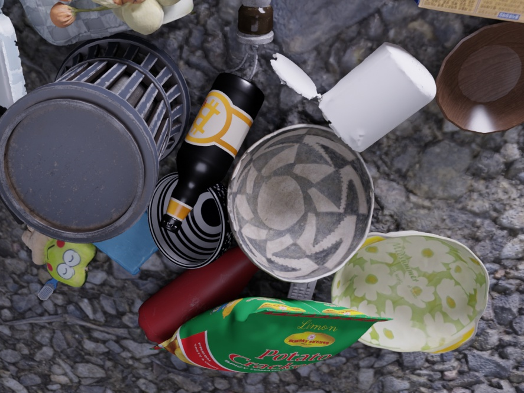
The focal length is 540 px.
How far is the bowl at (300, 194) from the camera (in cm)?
63.8
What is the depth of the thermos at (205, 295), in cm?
74.0
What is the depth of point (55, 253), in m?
0.736
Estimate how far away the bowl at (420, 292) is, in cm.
70.0
